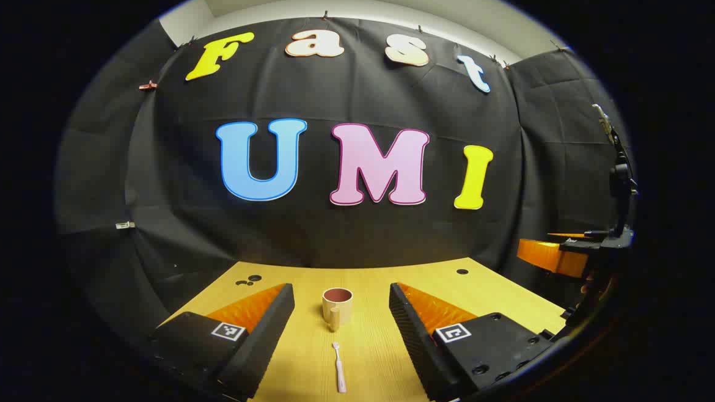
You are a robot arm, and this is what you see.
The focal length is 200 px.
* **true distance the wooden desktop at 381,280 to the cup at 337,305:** 0.312 meters
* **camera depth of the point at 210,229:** 0.586 meters
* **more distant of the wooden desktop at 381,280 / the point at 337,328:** The wooden desktop at 381,280
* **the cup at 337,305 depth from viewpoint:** 0.395 meters
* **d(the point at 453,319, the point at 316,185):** 0.599 meters
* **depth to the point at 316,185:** 0.635 meters
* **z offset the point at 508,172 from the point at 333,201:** 0.099 meters
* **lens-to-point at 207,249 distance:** 0.591 meters
